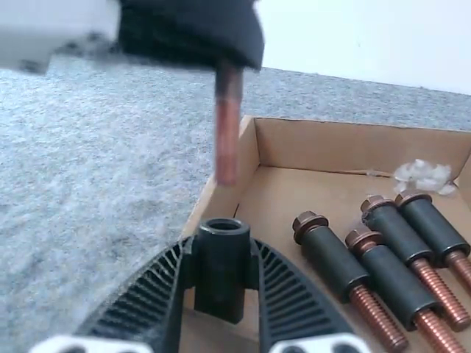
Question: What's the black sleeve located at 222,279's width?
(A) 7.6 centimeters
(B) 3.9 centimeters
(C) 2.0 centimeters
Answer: C

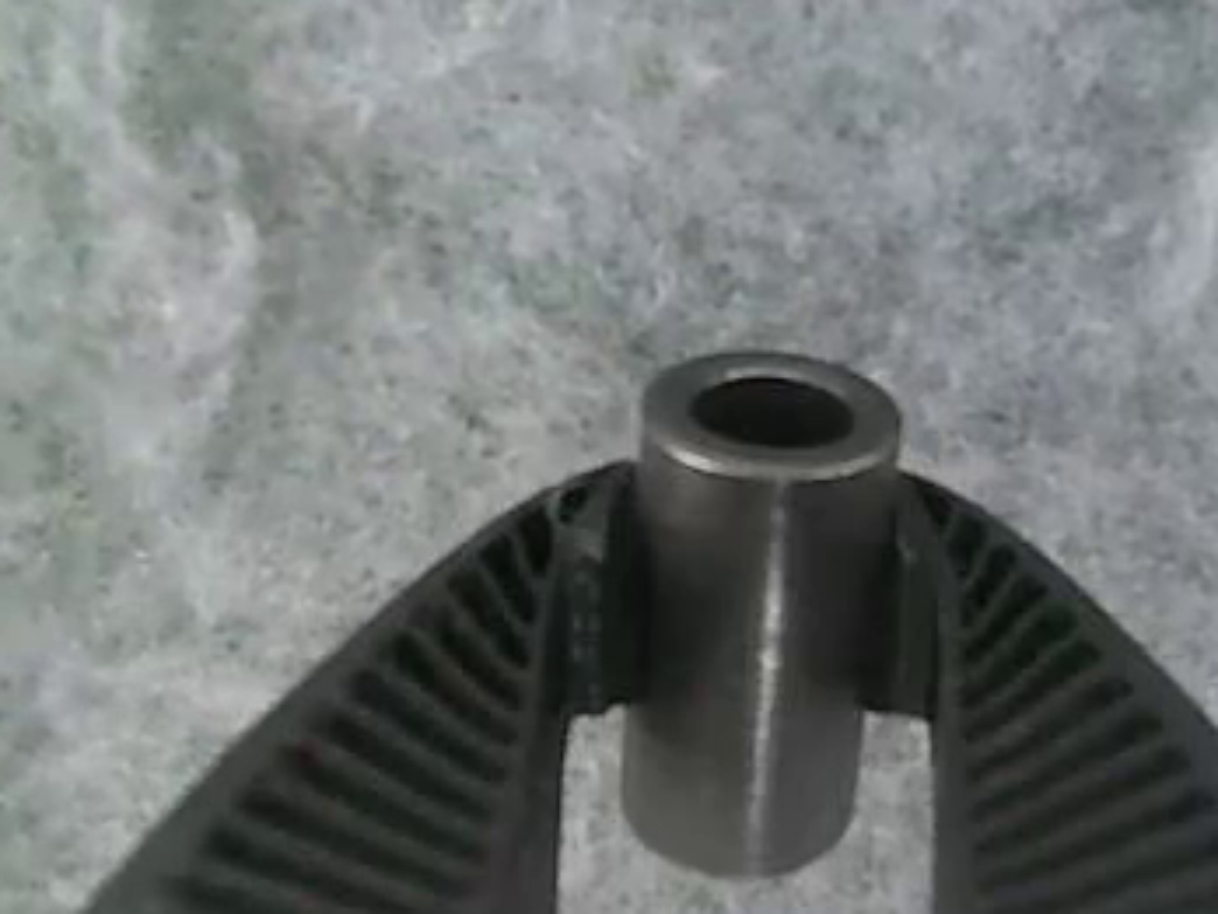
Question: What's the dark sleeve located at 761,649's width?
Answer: 1.8 centimeters

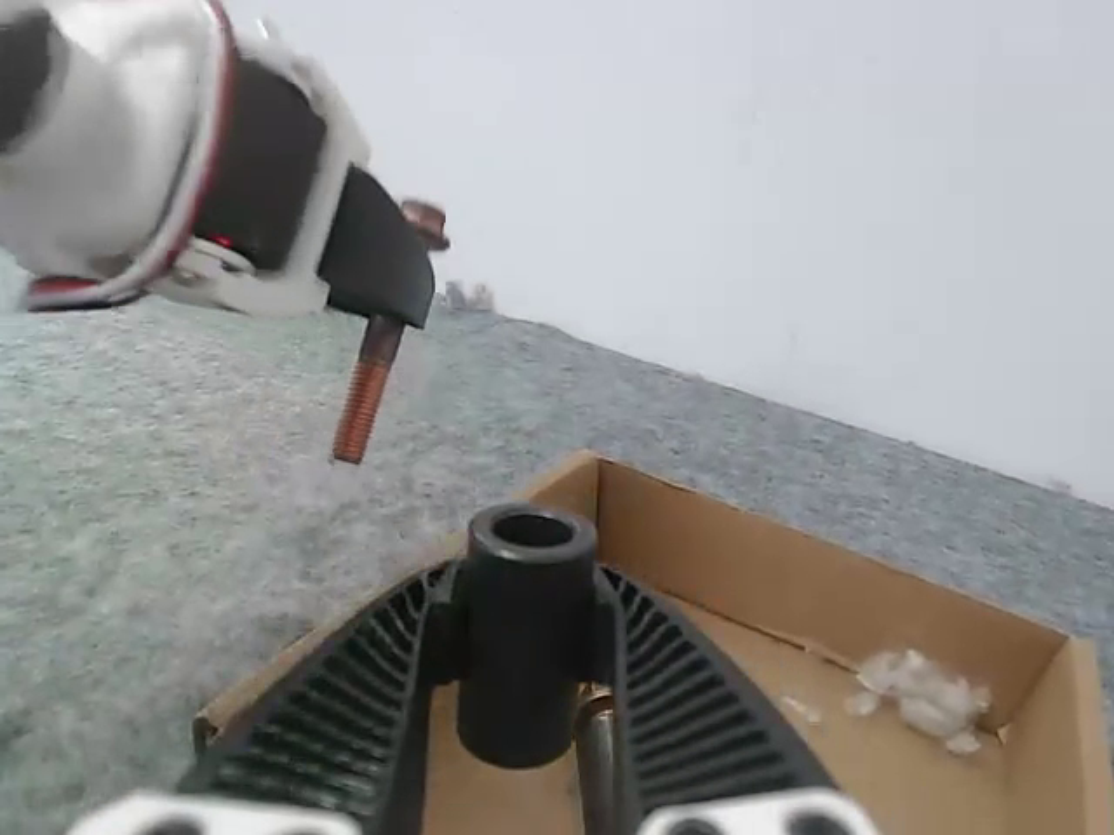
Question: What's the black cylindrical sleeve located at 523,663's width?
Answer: 1.9 centimeters

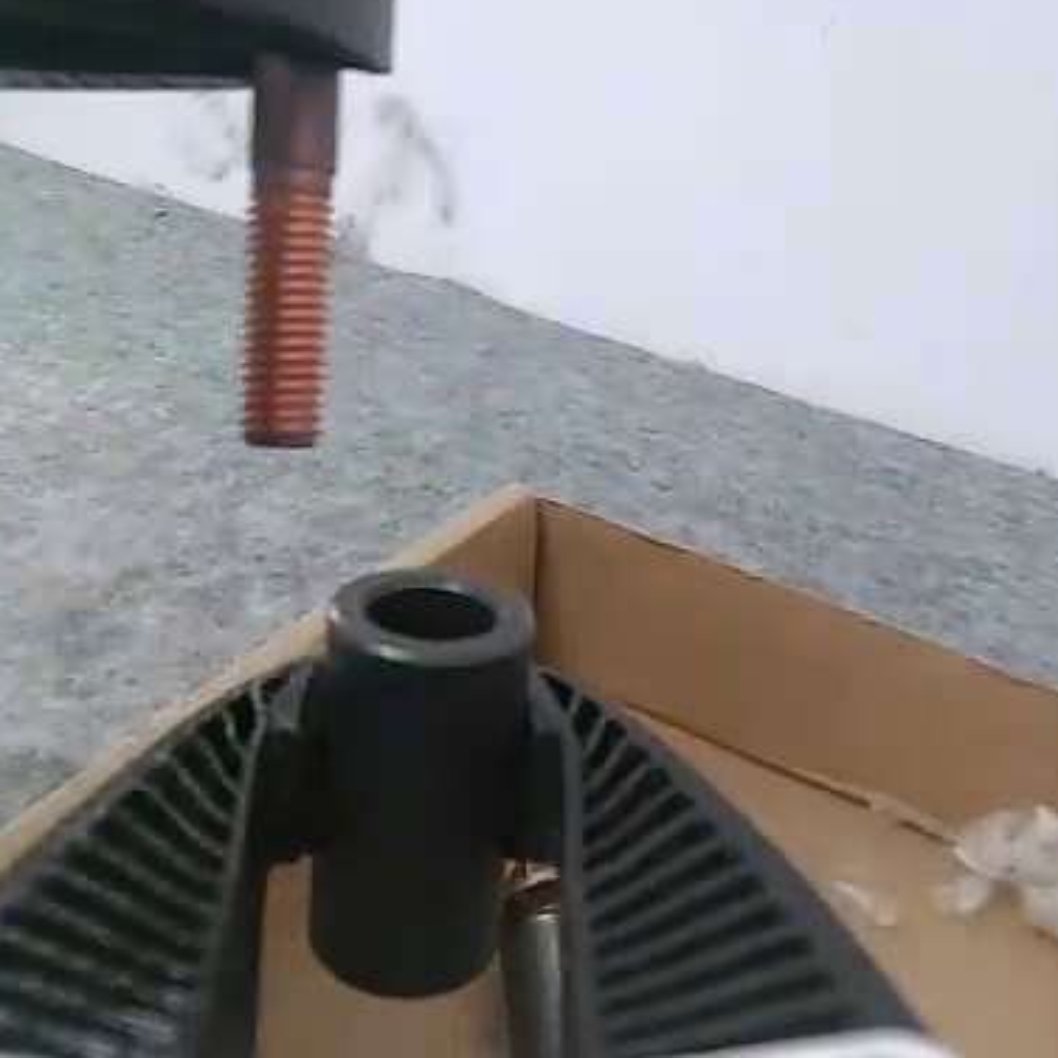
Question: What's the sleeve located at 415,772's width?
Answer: 1.9 centimeters

